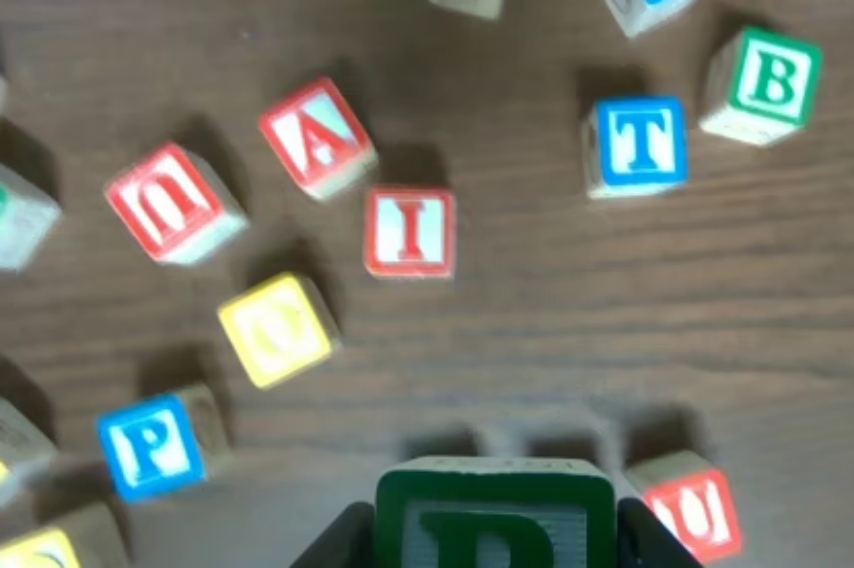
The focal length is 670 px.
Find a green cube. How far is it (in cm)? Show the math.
Pixel: (492, 540)
Endpoints: (377, 564), (614, 564)
Apparent size = 614 - 377 = 237 px
Physical size ≈ 2.9 cm
Depth = focal length · physical size / apparent size = 670 · 2.9 / 237 = 8.2 cm
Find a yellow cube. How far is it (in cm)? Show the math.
Pixel: (278, 324)
Endpoints: (237, 349), (323, 306)
Apparent size = √((323 - 237)² + (349 - 306)²) = 96 px
Physical size ≈ 3.3 cm
Depth = focal length · physical size / apparent size = 670 · 3.3 / 96 = 23.0 cm
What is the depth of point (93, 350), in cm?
25.6
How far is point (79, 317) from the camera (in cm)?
25.6
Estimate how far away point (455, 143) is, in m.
0.262
